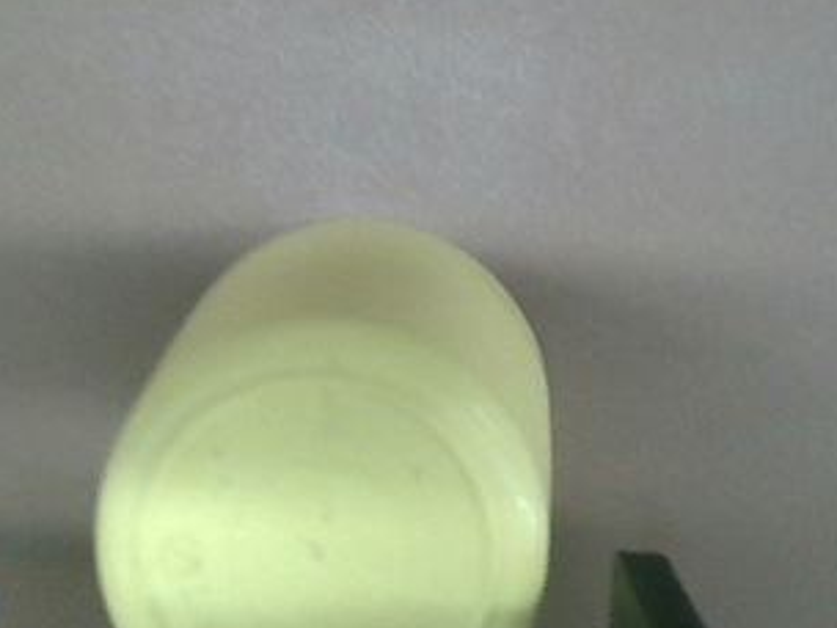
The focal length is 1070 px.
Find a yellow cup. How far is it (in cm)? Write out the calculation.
Location: (326, 502)
Edges: (103, 493), (549, 493)
Span in pixels = 549 - 103 = 446 px
Real span ≈ 5.6 cm
Depth = focal length × real span / span in pixels = 1070 × 5.6 / 446 = 13.4 cm
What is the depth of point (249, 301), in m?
0.16
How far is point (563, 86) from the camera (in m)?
0.21
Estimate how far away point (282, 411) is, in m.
0.13
